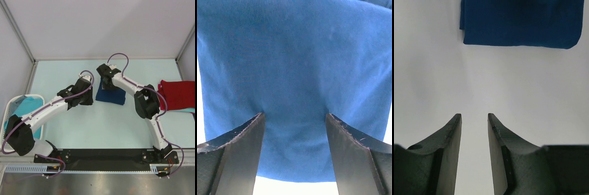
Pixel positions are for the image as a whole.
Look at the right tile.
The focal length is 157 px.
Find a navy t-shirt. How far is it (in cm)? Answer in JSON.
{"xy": [521, 22], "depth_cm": 23.7}
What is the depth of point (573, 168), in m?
0.030
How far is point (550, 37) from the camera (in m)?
0.251
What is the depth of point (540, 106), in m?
0.305
